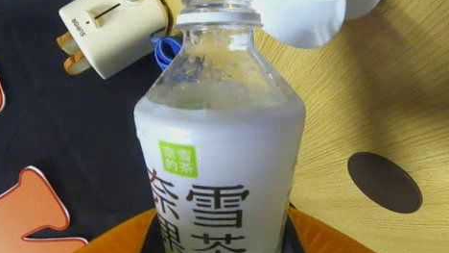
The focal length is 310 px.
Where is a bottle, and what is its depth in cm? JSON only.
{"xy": [221, 109], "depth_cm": 9.0}
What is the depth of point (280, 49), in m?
0.340
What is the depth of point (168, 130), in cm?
8.9
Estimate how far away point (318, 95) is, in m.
0.331
